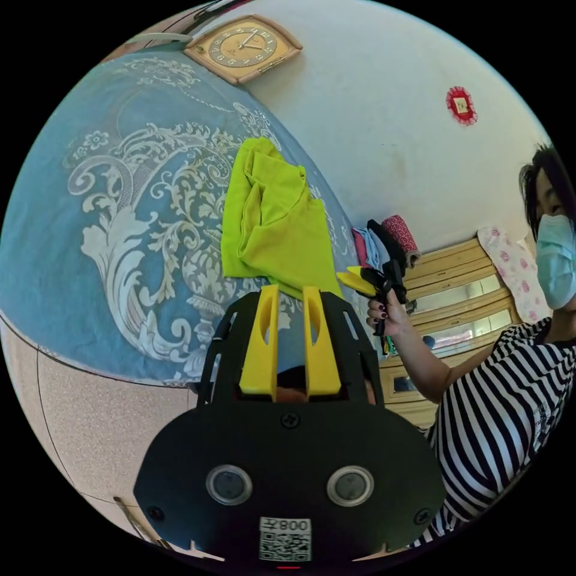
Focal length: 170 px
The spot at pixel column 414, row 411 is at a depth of 44.6 in.
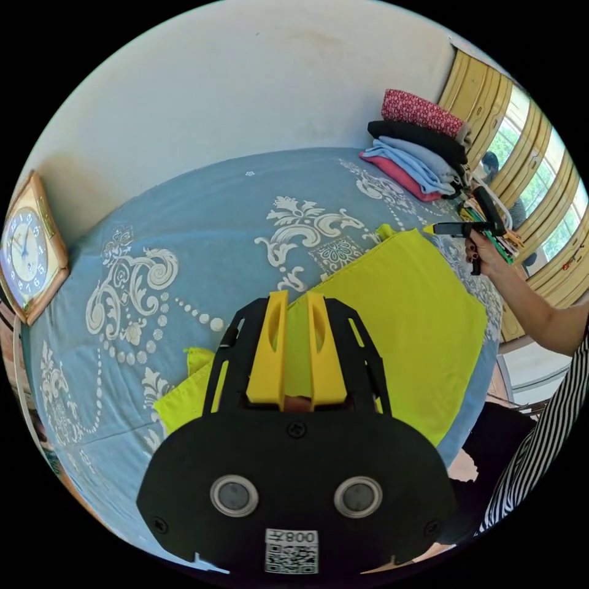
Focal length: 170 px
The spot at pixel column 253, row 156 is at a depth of 17.2 in.
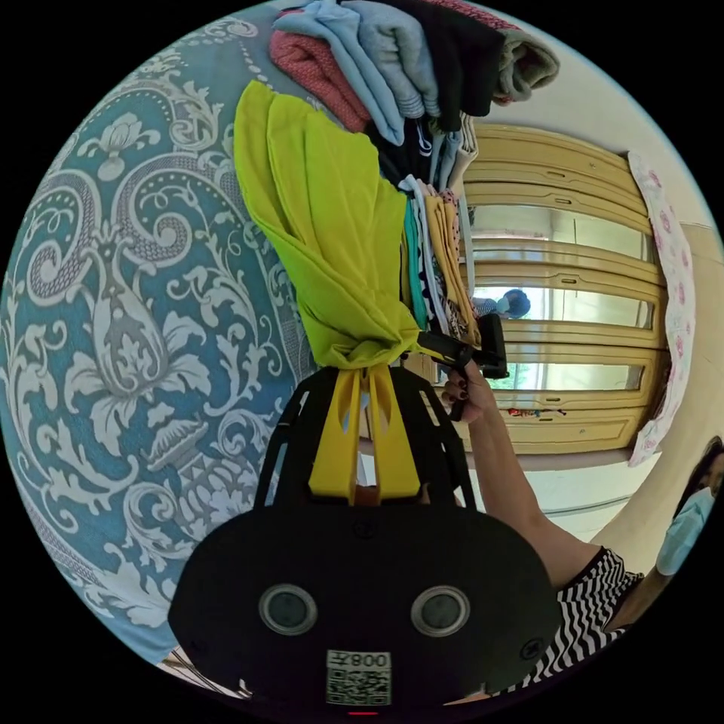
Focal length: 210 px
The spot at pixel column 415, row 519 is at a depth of 1.9 in.
